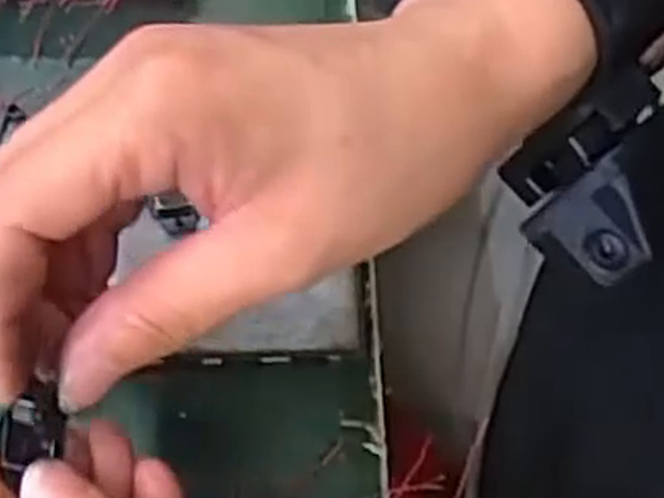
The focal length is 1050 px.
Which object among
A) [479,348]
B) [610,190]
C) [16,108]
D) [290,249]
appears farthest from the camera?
[479,348]

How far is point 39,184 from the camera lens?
210mm

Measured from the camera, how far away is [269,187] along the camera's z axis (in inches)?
8.86

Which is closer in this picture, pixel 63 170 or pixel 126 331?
pixel 63 170

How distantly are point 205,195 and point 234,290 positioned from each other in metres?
0.023

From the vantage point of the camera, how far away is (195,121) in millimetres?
215

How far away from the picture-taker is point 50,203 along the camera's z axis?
0.689 ft

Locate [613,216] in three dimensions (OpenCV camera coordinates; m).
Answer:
(0.070, -0.008, 0.271)

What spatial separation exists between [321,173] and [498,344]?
31.5cm

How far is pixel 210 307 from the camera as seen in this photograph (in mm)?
235

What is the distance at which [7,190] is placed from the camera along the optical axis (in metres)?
0.210

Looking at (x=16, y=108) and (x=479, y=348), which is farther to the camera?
(x=479, y=348)

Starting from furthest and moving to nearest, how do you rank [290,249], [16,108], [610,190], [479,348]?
[479,348], [16,108], [610,190], [290,249]

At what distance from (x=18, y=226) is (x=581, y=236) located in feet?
0.480

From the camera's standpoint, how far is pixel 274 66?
0.223 meters

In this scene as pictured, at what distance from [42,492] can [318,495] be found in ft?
0.372

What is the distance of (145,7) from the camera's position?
378 millimetres

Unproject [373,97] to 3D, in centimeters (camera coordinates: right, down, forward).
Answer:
(0.9, -3.3, 23.1)

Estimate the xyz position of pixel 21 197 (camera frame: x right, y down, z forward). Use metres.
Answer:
(-0.063, -0.010, 0.209)

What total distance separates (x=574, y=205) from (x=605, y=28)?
4.5cm

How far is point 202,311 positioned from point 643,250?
0.114m

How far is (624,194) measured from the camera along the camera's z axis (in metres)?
0.271
